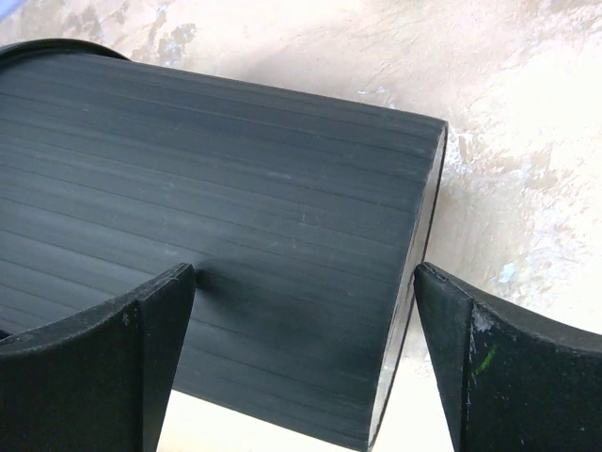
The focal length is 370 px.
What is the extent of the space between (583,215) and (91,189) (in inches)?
11.88

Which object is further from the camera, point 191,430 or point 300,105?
point 191,430

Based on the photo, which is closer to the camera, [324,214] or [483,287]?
[324,214]

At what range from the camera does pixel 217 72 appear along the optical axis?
395 millimetres

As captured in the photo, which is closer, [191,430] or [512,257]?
[512,257]

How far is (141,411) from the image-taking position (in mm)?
102

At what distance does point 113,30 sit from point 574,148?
526mm

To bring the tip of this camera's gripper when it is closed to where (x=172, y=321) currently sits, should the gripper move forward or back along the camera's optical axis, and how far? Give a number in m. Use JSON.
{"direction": "back", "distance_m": 0.024}

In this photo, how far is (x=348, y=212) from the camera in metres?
0.143

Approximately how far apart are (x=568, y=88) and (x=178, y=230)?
10.93 inches

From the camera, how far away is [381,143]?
15.6 cm

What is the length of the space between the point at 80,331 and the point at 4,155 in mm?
149

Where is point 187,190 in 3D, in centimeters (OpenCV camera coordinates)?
(-5.0, -1.7, 15.5)

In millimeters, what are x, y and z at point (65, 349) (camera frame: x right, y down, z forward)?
(-47, 23, 71)

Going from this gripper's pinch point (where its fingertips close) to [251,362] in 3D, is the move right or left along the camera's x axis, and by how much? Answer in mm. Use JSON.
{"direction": "left", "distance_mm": 21}

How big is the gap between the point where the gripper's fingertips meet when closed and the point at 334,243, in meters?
0.019

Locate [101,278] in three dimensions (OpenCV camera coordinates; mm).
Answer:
(-90, 21, 159)

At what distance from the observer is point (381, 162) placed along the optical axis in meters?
0.151

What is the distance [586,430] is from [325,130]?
5.17 inches

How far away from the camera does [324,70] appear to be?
1.114 ft

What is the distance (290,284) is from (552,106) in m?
0.244

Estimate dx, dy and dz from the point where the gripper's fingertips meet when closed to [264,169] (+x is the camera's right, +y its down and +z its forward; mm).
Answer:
(-16, -41, 3)

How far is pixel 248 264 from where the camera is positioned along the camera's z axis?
5.72 inches

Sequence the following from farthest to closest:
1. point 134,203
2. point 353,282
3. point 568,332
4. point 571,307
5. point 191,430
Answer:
point 191,430 → point 571,307 → point 134,203 → point 353,282 → point 568,332

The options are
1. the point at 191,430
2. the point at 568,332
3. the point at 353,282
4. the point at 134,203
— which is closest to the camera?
the point at 568,332

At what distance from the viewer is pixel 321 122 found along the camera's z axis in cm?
16.3

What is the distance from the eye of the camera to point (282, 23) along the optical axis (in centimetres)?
35.9
